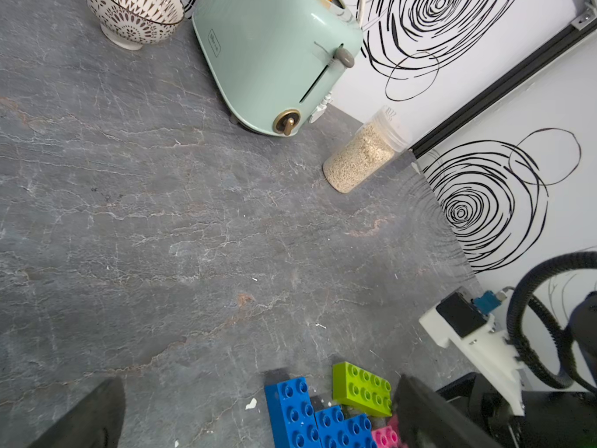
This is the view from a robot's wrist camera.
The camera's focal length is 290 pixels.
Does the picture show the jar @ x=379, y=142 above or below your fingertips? Above.
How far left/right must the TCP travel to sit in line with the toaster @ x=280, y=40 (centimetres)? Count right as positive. 2.4
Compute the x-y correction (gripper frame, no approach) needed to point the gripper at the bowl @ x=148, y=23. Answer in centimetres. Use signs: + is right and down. (-11.5, -12.6)
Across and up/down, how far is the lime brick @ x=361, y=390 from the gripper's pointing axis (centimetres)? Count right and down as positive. (10.1, 17.6)
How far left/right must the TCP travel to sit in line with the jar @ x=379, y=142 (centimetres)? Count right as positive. 17.5
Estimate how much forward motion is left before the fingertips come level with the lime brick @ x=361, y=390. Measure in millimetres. 125
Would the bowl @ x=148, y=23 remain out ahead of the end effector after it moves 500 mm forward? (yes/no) No.
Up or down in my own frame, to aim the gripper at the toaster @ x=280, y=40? up
